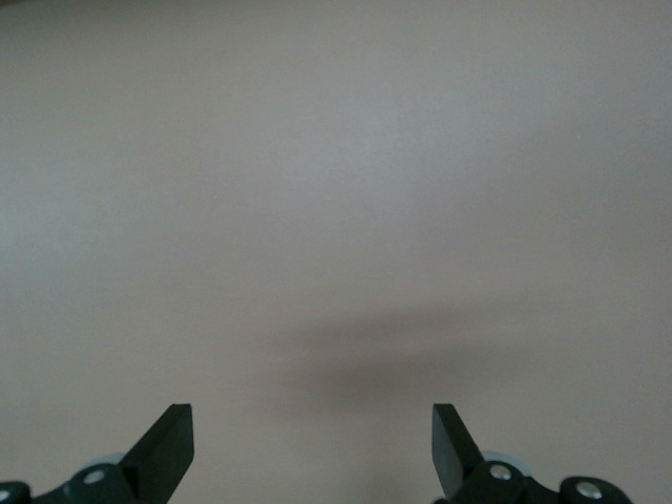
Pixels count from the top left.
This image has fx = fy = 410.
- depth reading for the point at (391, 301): 564 mm
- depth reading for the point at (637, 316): 526 mm
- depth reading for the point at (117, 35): 570 mm
